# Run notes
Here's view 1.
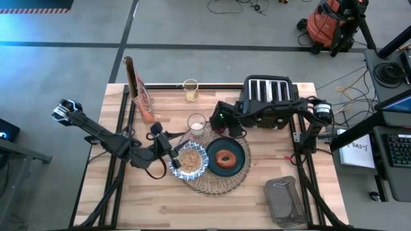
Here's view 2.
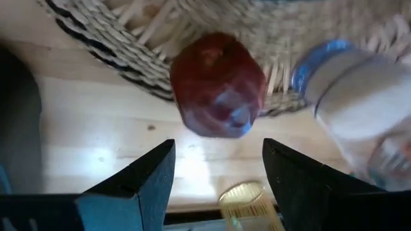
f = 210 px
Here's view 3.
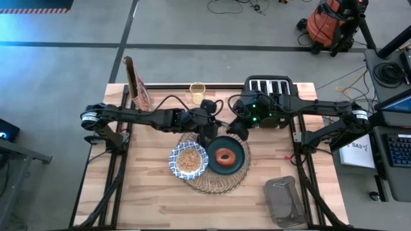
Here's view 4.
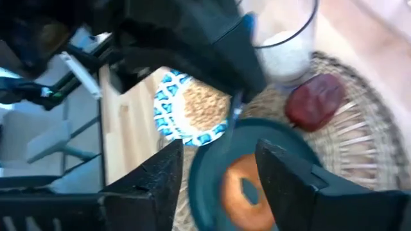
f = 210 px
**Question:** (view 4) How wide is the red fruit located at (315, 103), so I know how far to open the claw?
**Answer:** Approx. 5.3 cm

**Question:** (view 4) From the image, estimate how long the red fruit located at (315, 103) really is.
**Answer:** Approx. 7.5 cm

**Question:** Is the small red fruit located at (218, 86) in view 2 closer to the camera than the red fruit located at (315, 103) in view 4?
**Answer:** Yes

